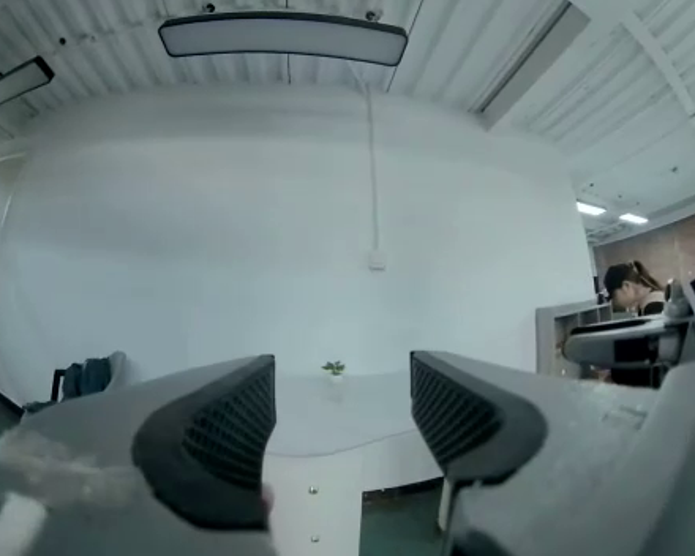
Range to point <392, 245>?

49.0 inches

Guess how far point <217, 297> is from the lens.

42.3 inches

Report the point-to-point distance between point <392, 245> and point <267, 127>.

40.4 inches

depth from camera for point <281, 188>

46.3 inches

